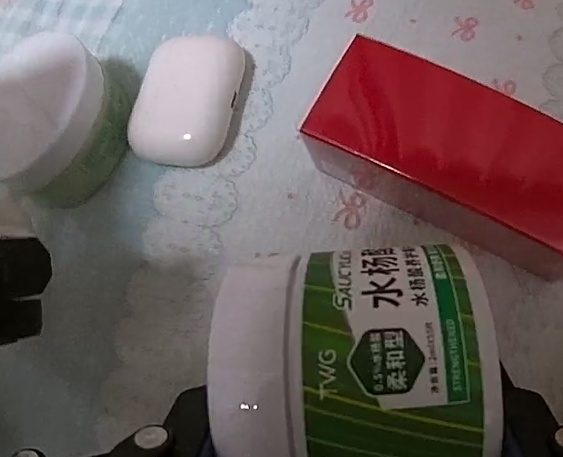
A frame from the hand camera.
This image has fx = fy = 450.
Prompt: Which lies at the greater depth: the white-lidded green jar at (41,121) or the spot at pixel (473,224)? Use a full sentence.
Response: From the camera's viewpoint, the farther of the white-lidded green jar at (41,121) and the spot at pixel (473,224) is the white-lidded green jar at (41,121).

Prompt: Estimate depth: the spot at pixel (459,447). Use a full sentence.
Response: In this image, the depth of the spot at pixel (459,447) is roughly 68 mm.

Prompt: How far into the scene is the spot at pixel (465,368), counting from the camera? Use a full sentence.
Response: In this image, the depth of the spot at pixel (465,368) is roughly 72 mm.

Prompt: Find the red box. Give the pixel, then the depth in mm.
Response: (467,169), 117 mm

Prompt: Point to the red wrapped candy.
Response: I can't tell, because I don't see any red wrapped candy.

